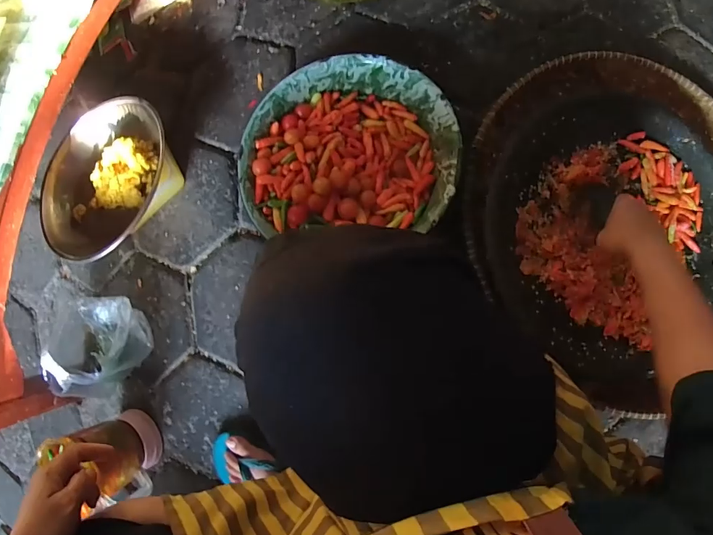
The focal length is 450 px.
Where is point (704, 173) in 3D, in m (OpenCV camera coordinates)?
(0.490, -0.159, 0.493)

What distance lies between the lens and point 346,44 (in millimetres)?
674

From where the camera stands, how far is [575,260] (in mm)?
546

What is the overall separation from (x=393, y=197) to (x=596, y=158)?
0.289 meters

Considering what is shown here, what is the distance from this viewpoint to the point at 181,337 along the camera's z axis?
2.204 ft

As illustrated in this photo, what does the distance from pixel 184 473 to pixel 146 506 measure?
0.368 meters

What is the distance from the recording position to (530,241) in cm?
54.7

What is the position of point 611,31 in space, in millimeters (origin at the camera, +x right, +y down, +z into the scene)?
(411, -438, 613)

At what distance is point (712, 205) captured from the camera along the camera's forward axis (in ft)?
1.653

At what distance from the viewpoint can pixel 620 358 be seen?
0.525 metres

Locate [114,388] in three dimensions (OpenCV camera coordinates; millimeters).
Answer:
(-436, 187, 677)

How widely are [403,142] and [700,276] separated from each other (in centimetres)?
48.8

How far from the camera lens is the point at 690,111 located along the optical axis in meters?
0.580

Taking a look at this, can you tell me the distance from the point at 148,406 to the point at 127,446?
11.9cm

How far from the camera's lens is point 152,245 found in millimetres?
692

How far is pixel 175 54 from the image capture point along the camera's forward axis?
703mm

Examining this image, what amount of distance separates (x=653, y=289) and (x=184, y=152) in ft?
2.264
